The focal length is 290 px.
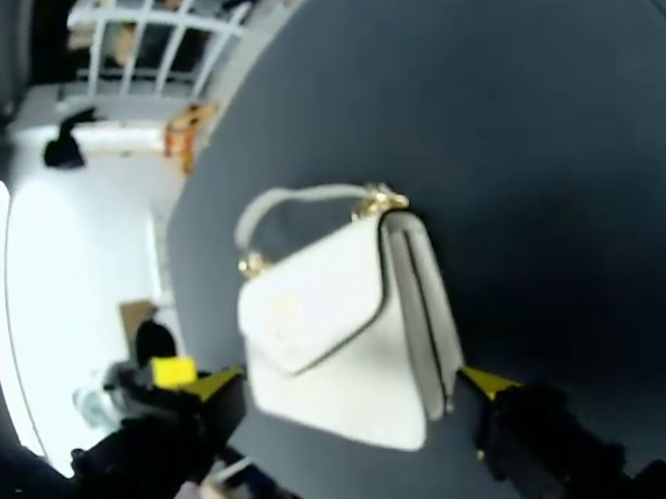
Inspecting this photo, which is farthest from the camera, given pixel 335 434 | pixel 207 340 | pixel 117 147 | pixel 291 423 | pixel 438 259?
pixel 117 147

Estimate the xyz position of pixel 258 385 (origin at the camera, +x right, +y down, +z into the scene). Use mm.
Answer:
(-73, 130, 251)

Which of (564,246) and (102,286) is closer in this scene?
(564,246)

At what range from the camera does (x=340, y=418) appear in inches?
6.54

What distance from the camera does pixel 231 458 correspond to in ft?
6.497

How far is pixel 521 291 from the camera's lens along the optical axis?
0.136m

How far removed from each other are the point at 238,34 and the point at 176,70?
123.0 cm

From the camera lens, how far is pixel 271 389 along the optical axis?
0.234 metres

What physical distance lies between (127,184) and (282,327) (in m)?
3.055

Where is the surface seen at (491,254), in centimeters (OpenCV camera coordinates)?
(9.1, 0.2, 14.9)

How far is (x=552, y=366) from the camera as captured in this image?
118mm

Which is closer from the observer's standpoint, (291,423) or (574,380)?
(574,380)

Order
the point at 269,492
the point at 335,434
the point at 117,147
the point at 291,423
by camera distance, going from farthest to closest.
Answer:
the point at 117,147
the point at 269,492
the point at 291,423
the point at 335,434

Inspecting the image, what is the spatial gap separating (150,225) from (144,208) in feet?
0.647

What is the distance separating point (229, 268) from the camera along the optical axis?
1.439ft

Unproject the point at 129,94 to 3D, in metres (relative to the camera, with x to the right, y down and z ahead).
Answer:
(-2.411, -1.859, 2.426)

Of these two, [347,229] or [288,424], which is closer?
[347,229]

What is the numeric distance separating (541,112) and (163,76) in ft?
12.218

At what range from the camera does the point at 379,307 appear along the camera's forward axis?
142 mm

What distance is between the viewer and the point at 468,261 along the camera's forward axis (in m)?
0.161

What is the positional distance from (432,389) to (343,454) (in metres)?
0.202

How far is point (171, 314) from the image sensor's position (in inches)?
90.32

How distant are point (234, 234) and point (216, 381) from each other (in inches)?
13.57
